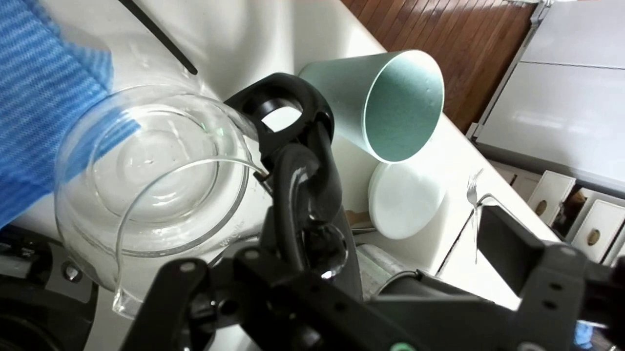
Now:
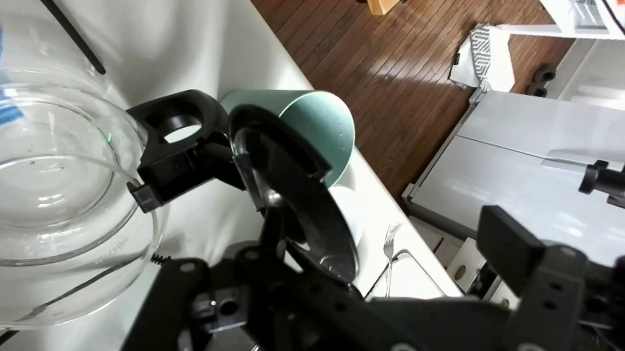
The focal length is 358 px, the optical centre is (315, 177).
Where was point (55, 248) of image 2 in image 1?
[185, 237]
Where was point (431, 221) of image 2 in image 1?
[501, 159]
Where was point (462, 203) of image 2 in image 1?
[533, 134]
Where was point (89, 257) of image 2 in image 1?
[214, 241]
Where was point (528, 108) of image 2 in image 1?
[601, 15]
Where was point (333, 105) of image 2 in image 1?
[418, 62]
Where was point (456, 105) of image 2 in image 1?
[516, 27]
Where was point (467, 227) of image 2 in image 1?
[544, 160]
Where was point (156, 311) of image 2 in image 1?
on the gripper
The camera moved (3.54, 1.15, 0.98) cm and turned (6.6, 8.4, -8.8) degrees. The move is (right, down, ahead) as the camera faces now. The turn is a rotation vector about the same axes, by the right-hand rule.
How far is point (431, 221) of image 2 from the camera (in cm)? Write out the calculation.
Same point in image 1: (501, 159)
Lens distortion: small
With the camera's turn undone = (501, 159) rotated by (-6.6, -8.4, 8.8) degrees = (437, 223)
Shift in x = 437 − 431 = 6 px, too small to triangulate
Depth by eye ≈ 218.6 cm
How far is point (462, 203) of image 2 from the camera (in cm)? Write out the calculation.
Same point in image 1: (533, 134)
Lens distortion: small
With the camera's turn undone = (533, 134) rotated by (-6.6, -8.4, 8.8) degrees = (467, 204)
Shift in x = 467 − 462 = 5 px, too small to triangulate
Depth by eye ≈ 206.1 cm
